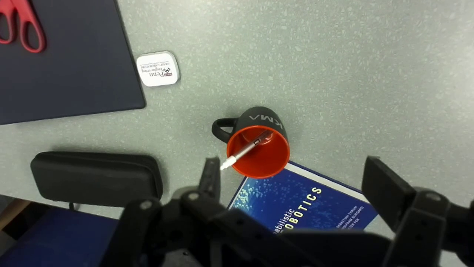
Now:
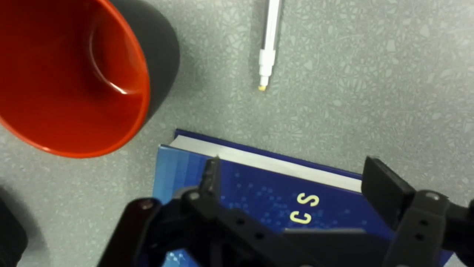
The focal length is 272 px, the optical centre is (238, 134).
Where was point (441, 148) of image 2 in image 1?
hidden
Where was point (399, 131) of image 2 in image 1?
[360, 167]
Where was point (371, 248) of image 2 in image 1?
on the gripper
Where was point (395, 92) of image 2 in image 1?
[361, 151]
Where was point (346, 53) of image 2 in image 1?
[345, 133]
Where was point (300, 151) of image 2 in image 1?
[315, 168]
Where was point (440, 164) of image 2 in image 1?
hidden
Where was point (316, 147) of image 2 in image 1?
[323, 167]
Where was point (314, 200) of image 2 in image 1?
[319, 191]
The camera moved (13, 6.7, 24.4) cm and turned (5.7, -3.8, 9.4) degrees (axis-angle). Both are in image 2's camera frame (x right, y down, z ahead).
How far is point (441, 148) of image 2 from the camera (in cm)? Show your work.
In image 1: hidden, so can't triangulate
Depth by eye ≈ 21.3 cm
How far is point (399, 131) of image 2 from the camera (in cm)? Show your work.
In image 1: (360, 167)
Lens distortion: small
With the camera's turn undone = (360, 167) rotated by (-5.7, 3.8, -9.4) degrees = (390, 173)
Parallax in y = 173 - 131 = 42 px
Pixels from centre = 173 - 134 = 39 px
Depth = (focal length * move down - pixels from centre * move ahead) / parallax = (272 * 6.7 - 39 * 24.4) / 42 = (1822.4 - 951.6) / 42 = 870.8 / 42 = 20.7 cm
